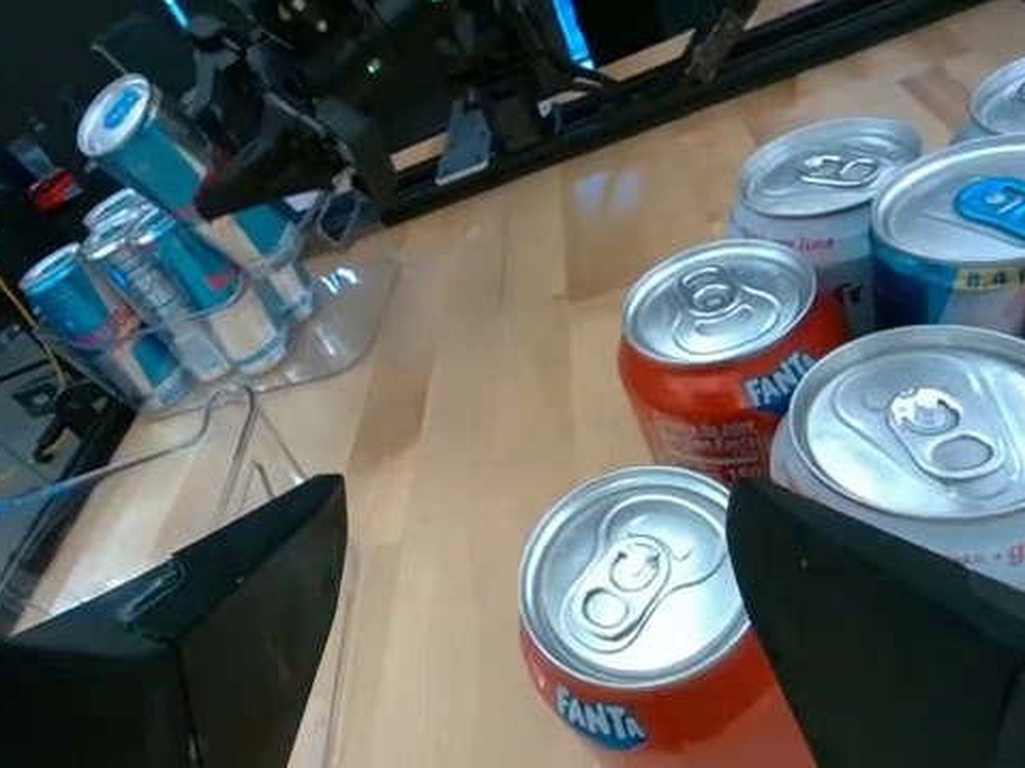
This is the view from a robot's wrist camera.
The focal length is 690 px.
Assuming identical actual sizes, which would cover fewer pixels: the blue can seen at (86, 311) or the red can seen at (732, 321)? -> the blue can
For which would a laser rangefinder at the camera measure a longer light flight time: the blue can seen at (86, 311) or the red can seen at (732, 321)? -> the blue can
Someone faces the lens and wants the blue-tab can seen at (1002, 221). Starting from the blue can seen at (86, 311), which way should they reach, their left or right? -> left
Looking from the camera, on which side of the red can seen at (732, 321) would you fail to find the blue-tab can seen at (1002, 221), right or left? -> left
If a crop mistakenly cut the blue can seen at (86, 311) out of the photo, which half was kept, right or left? -> right
